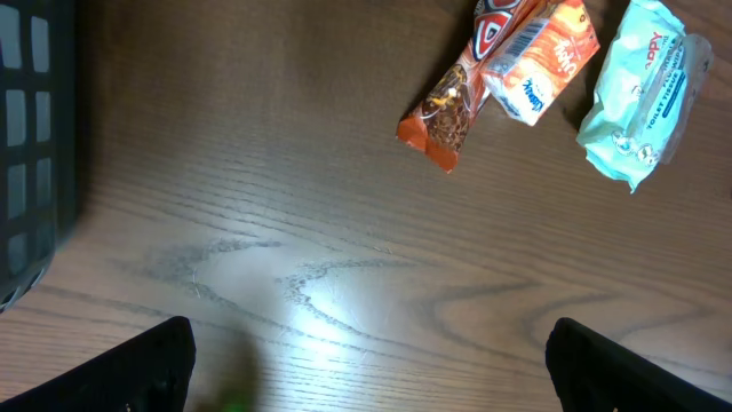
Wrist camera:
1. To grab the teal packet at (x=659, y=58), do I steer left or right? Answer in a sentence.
In this image, the teal packet at (x=659, y=58) sits on the gripper's right.
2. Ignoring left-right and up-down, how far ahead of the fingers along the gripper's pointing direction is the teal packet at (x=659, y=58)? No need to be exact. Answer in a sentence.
In the gripper's forward direction, the gap from the tips to the teal packet at (x=659, y=58) measures 201 millimetres.
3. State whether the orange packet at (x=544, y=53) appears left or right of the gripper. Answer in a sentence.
To center on the orange packet at (x=544, y=53), the arm must translate right.
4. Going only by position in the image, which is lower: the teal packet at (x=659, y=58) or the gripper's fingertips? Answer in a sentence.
In the image, the gripper's fingertips appear lower than the teal packet at (x=659, y=58).
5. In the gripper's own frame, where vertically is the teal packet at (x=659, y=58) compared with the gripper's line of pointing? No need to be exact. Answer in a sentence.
Seen from the wrist camera, the teal packet at (x=659, y=58) sits off the gripper axis vertically, at 52 millimetres up.
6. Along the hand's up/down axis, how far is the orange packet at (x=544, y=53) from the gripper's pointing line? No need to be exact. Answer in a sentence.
On the wrist cam picture, the orange packet at (x=544, y=53) is away from where the fingers aim, vertically, by 57 millimetres up.
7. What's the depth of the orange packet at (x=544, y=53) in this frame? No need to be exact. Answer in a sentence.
The distance between the camera and the orange packet at (x=544, y=53) comes out to 233 millimetres.
